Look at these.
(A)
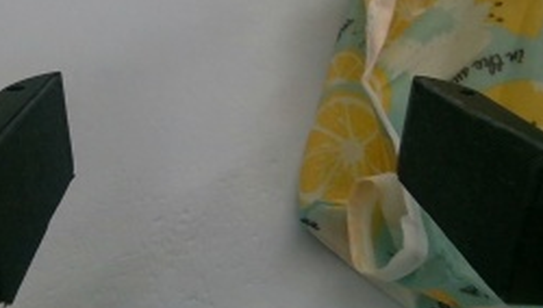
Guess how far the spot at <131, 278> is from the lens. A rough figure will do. 14 centimetres.
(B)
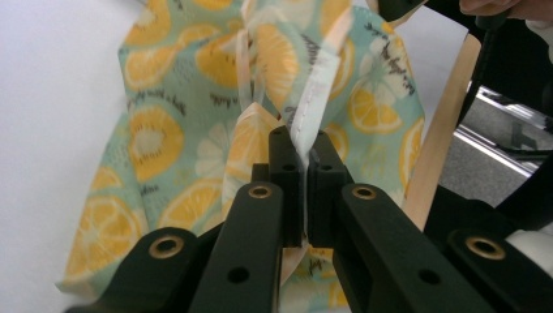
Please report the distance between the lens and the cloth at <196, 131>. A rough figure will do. 19 centimetres.
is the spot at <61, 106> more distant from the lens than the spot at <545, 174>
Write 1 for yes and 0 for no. 0
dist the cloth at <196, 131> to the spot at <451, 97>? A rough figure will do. 30 centimetres.
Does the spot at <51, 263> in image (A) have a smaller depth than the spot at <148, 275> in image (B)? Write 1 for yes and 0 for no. 0
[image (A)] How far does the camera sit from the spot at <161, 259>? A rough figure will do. 15 centimetres.
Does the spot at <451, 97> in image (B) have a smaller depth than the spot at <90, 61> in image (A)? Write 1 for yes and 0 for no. 0
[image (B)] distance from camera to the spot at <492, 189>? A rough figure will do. 121 centimetres.
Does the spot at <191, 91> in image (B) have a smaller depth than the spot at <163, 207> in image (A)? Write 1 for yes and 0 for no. 0
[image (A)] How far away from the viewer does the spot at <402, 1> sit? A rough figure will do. 18 centimetres.
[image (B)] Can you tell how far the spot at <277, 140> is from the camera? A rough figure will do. 11 centimetres.
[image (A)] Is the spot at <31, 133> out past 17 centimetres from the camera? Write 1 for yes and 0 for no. 0
